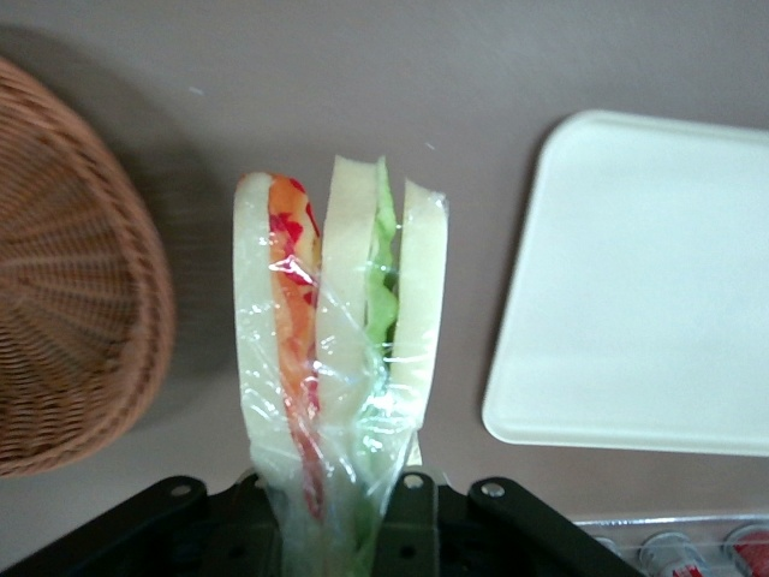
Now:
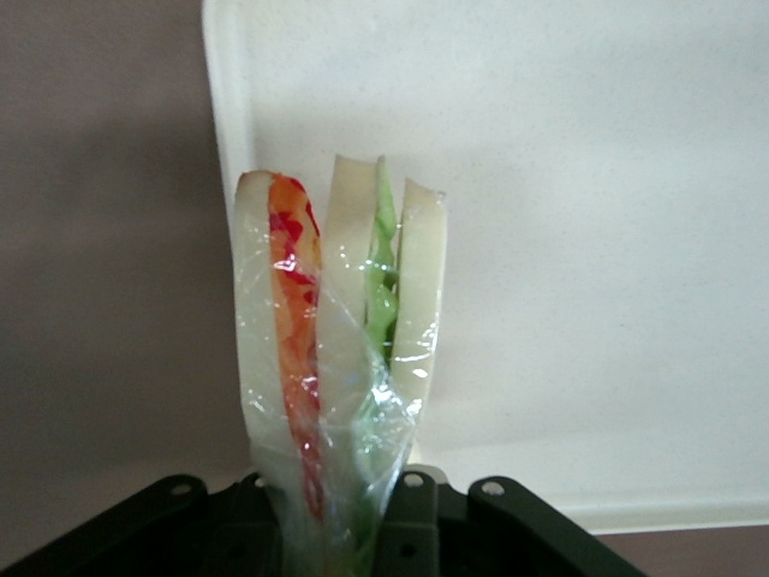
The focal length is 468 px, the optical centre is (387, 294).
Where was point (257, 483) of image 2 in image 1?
on the gripper
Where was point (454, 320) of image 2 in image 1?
[608, 307]
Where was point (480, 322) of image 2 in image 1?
[621, 310]
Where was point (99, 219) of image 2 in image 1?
hidden
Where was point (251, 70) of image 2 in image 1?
[548, 170]
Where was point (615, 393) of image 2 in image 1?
[686, 361]
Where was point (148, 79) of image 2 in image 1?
[495, 168]
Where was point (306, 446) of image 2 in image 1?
moved
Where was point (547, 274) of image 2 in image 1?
[662, 286]
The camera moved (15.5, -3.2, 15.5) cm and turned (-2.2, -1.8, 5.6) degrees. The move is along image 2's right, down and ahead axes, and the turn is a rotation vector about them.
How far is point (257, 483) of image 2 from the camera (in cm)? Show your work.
In image 1: it moves with the camera, so can't triangulate
Depth by eye ~ 11.5 cm
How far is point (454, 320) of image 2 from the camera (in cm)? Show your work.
In image 1: (608, 307)
Lens distortion: small
Without the rotation = (608, 307) rotated by (2.2, 1.8, -5.6) degrees = (626, 266)
Parallax in x = 626 - 454 = 172 px
Pixels from centre = 626 - 387 = 239 px
Depth = (focal length * move right - pixels from centre * move ahead) / parallax = (468 * 15.5 - 239 * 15.5) / 172 = (7254 - 3704.5) / 172 = 3549.5 / 172 = 20.6 cm
